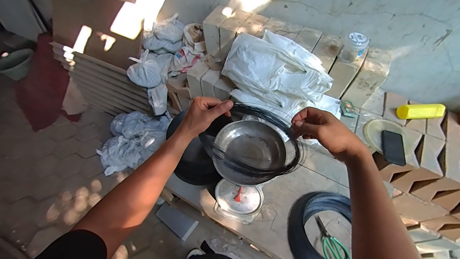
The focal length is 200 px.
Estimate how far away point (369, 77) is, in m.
0.88
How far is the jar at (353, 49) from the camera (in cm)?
82.3
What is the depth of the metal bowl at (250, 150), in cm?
67.1
